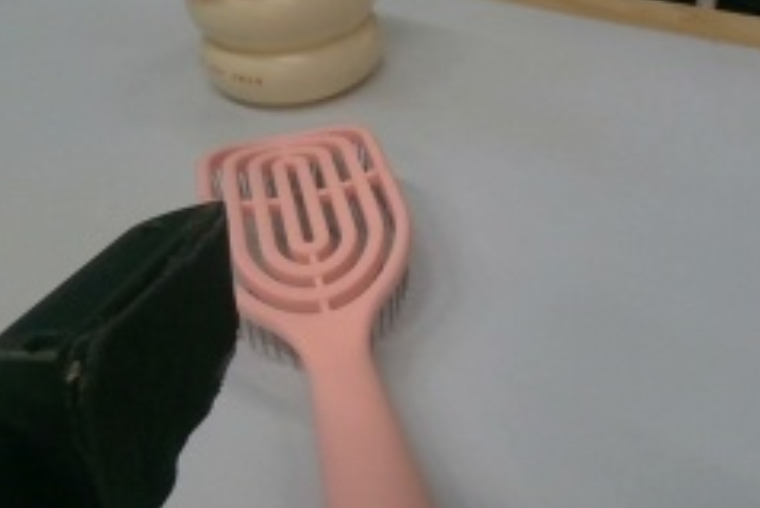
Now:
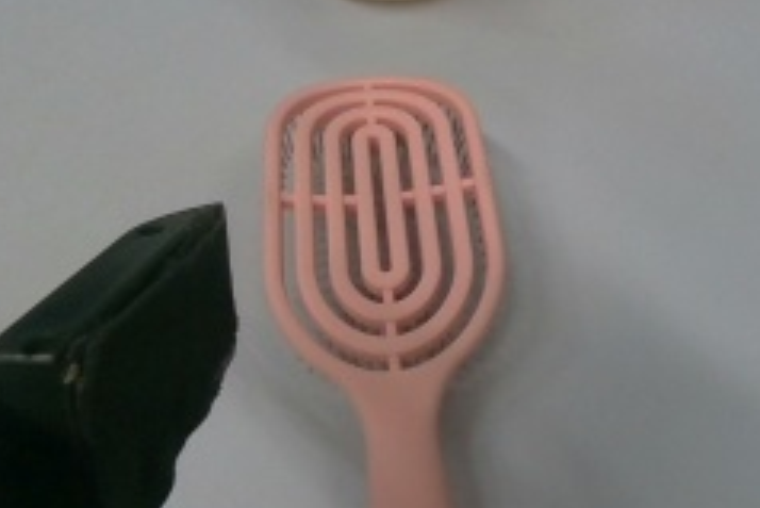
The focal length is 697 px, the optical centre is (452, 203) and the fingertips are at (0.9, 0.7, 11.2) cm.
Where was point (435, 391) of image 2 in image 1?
[363, 324]
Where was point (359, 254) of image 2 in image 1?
[284, 233]
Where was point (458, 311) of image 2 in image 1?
[373, 262]
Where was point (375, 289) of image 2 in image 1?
[301, 255]
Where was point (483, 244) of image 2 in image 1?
[391, 216]
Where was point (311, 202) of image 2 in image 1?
[240, 206]
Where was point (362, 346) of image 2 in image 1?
[295, 296]
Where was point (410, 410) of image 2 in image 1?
[344, 343]
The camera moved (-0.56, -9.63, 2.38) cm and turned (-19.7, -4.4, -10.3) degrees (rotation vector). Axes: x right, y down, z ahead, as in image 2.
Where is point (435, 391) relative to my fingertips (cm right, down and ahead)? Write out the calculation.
Match in image 1: (363, 324)
Lens distortion: small
Without the rotation = (363, 324) rotated by (19.7, 4.4, 10.3) degrees = (419, 70)
Shift in y = 70 - 391 = -321 px
Pixels from centre = 70 - 203 = -133 px
Depth = (focal length * move down - pixels from centre * move ahead) / shift = (697 * (-9.63) - (-133) * 2.38) / (-321) = (-6712.11 - (-316.54)) / (-321) = -6395.57 / (-321) = 19.9 cm
Right of the camera = (x - centre x) * depth / focal length = (435 - 452) * 19.9 / 697 = -0.5 cm
Down from the camera = (y - centre y) * depth / focal length = (391 - 203) * 19.9 / 697 = 5.4 cm
From the fingertips = (right, down, depth) - fingertips = (-0.5, 5.4, 19.9) - (0.9, 0.7, 11.2) = (-1.4, 4.7, 8.7) cm
Is that point where the fingertips would close? no
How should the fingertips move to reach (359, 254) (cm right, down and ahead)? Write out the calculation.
Match in image 1: (284, 233)
Lens distortion: small
Without the rotation = (284, 233) rotated by (19.7, 4.4, 10.3) degrees = (352, -38)
Shift in y = -38 - 254 = -292 px
Pixels from centre = -38 - 203 = -241 px
Depth = (focal length * move down - pixels from centre * move ahead) / shift = (697 * (-9.63) - (-241) * 2.38) / (-292) = (-6712.11 - (-573.58)) / (-292) = -6138.53 / (-292) = 21.0 cm
Right of the camera = (x - centre x) * depth / focal length = (359 - 452) * 21.0 / 697 = -2.8 cm
Down from the camera = (y - centre y) * depth / focal length = (254 - 203) * 21.0 / 697 = 1.5 cm
From the fingertips = (right, down, depth) - fingertips = (-2.8, 1.5, 21.0) - (0.9, 0.7, 11.2) = (-3.7, 0.8, 9.8) cm
Is that point where the fingertips would close? no
